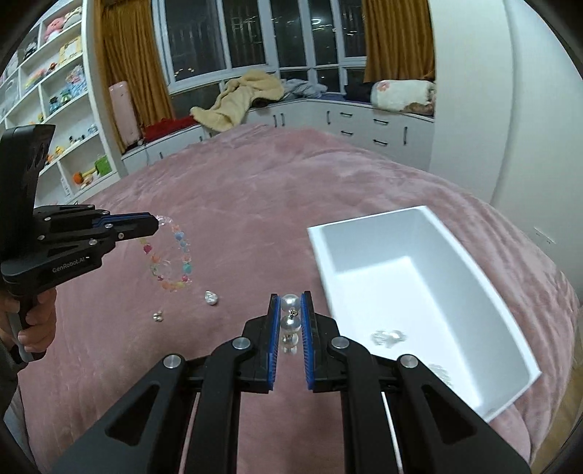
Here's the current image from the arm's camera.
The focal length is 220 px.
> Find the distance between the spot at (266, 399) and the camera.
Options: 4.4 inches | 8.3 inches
8.3 inches
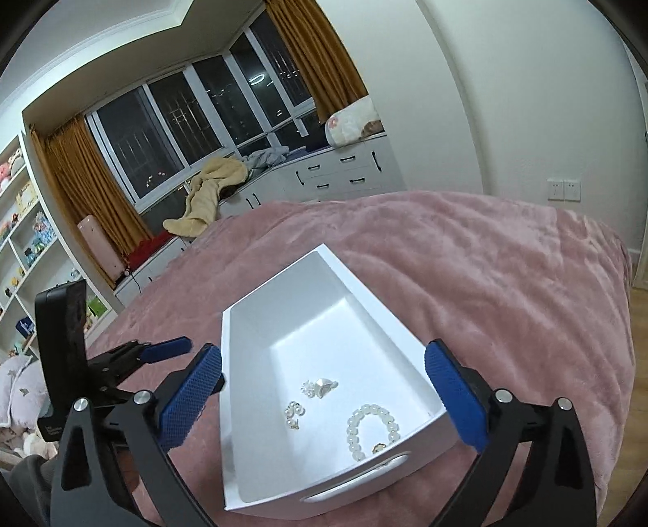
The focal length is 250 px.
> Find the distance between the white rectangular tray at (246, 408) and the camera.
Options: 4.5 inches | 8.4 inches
8.4 inches
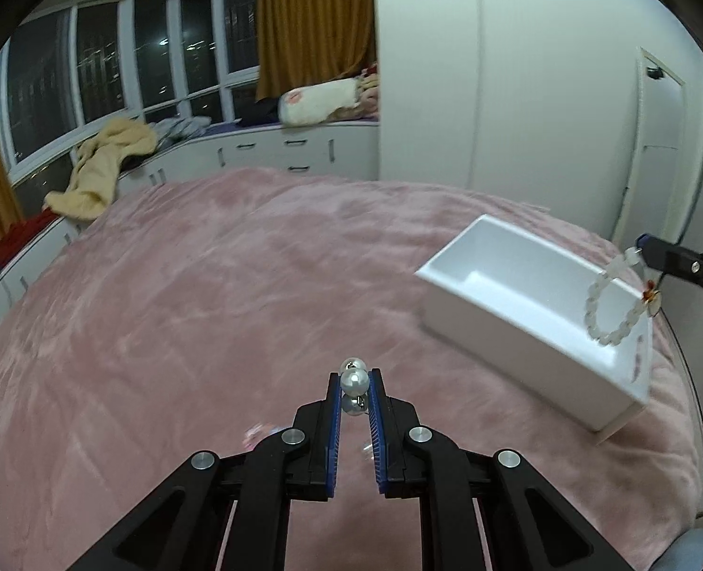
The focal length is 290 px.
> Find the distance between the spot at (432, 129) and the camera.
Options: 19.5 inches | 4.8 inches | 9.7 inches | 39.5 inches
39.5 inches
